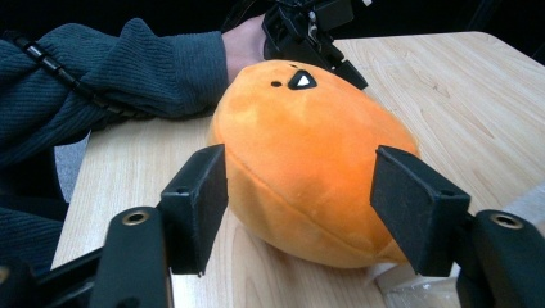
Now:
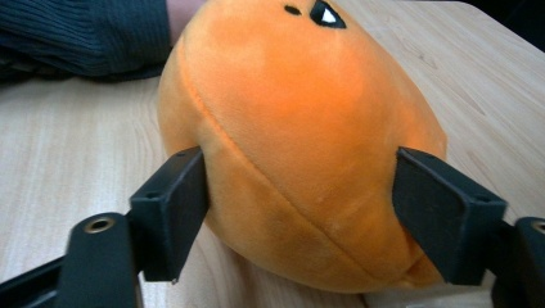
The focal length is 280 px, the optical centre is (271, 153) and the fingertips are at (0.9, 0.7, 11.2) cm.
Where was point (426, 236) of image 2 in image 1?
[400, 231]
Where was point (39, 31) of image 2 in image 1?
[144, 91]
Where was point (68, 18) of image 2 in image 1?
[161, 80]
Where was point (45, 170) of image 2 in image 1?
[144, 186]
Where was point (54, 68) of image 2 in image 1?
[146, 112]
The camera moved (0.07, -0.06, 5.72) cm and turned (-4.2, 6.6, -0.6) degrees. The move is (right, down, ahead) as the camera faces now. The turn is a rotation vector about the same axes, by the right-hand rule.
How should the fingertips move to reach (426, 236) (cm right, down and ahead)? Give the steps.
In image 1: (400, 231)
Lens distortion: small
With the camera's turn undone = (400, 231) rotated by (4.2, -6.6, 0.6) degrees = (360, 207)
Disparity in x = 360 − 426 = -66 px
Pixels from centre = 360 − 271 = 89 px
Depth = (focal length × move right − pixels from centre × move ahead) ÷ disparity = (280 × 0.07 − 89 × 5.72) ÷ (-66) = (19.6 − 509.08) ÷ (-66) = -489.48 ÷ (-66) = 7.4 cm
Right of the camera = (x − centre x) × depth ÷ focal length = (426 − 271) × 7.4 ÷ 280 = 4.1 cm
Down from the camera = (y − centre y) × depth ÷ focal length = (236 − 153) × 7.4 ÷ 280 = 2.2 cm
Offset = (right, down, depth) − fingertips = (4.1, 2.2, 7.4) − (0.9, 0.7, 11.2) = (3.2, 1.5, -3.8) cm
Would closing now pinch that exact spot? maybe
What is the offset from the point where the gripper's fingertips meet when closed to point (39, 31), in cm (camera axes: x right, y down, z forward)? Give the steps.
In image 1: (144, 91)
Lens distortion: small
With the camera's turn undone = (144, 91) rotated by (4.2, -6.6, 0.6) degrees = (100, 63)
Disparity in x = 100 − 39 = 61 px
Pixels from centre = 100 − 271 = -171 px
Depth = (focal length × move right − pixels from centre × move ahead) ÷ disparity = (280 × 0.07 − (-171) × 5.72) ÷ 61 = (19.6 − (-978.12)) ÷ 61 = 997.72 ÷ 61 = 16.4 cm
Right of the camera = (x − centre x) × depth ÷ focal length = (39 − 271) × 16.4 ÷ 280 = -13.6 cm
Down from the camera = (y − centre y) × depth ÷ focal length = (31 − 153) × 16.4 ÷ 280 = -7.1 cm
Offset = (right, down, depth) − fingertips = (-13.6, -7.1, 16.4) − (0.9, 0.7, 11.2) = (-14.5, -7.8, 5.2) cm
Would closing now pinch that exact spot? no
